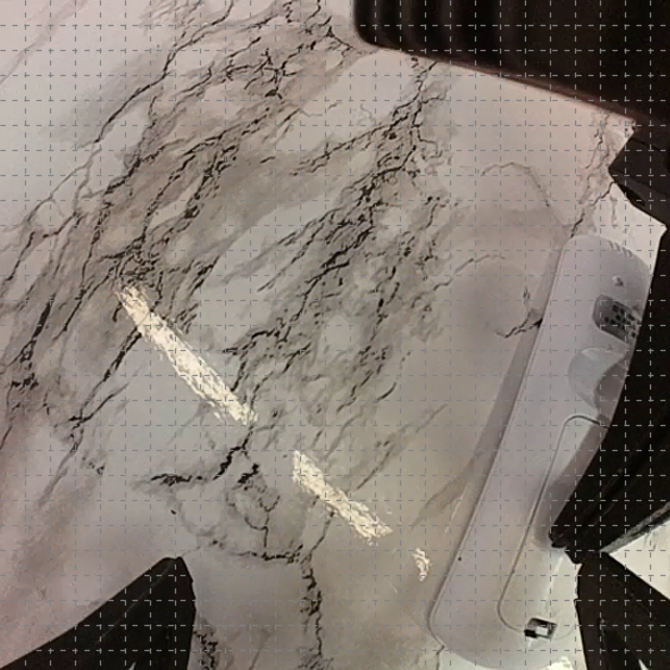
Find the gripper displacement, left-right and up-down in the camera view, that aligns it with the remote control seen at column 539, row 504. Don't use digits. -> four centimetres to the right, then zero centimetres up
